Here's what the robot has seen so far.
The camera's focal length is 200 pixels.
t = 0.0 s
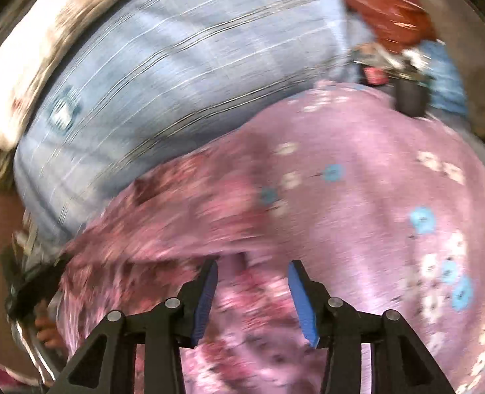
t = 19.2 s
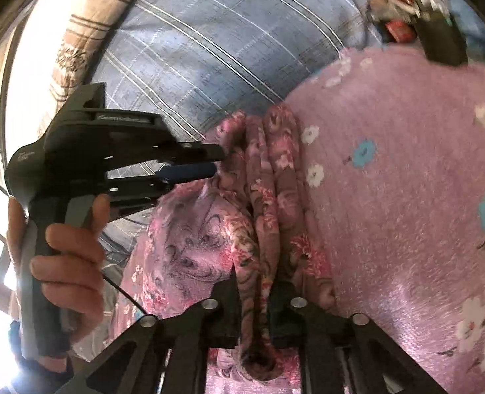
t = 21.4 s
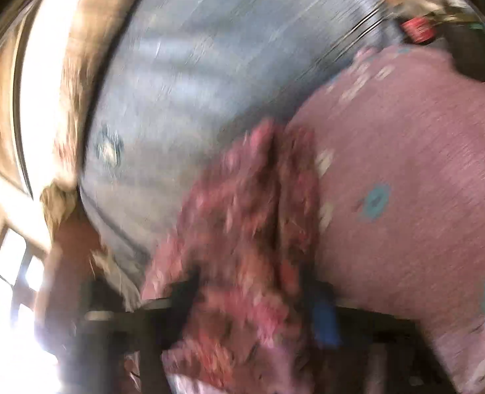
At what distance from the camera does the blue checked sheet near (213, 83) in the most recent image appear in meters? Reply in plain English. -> About 0.301 m.
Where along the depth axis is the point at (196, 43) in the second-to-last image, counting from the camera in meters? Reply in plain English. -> 0.255 m, roughly.
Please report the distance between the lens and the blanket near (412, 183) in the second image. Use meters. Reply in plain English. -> Its depth is about 0.076 m.
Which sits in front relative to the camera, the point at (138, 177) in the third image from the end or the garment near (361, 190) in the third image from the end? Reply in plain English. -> Going with the garment near (361, 190) in the third image from the end.
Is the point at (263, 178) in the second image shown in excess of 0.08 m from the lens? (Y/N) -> Y
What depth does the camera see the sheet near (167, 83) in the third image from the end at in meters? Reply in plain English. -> Around 0.323 m.
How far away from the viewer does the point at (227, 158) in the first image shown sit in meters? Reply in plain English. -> The point at (227, 158) in the first image shown sits about 0.284 m away.
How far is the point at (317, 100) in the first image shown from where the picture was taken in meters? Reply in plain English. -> Approximately 0.290 m.
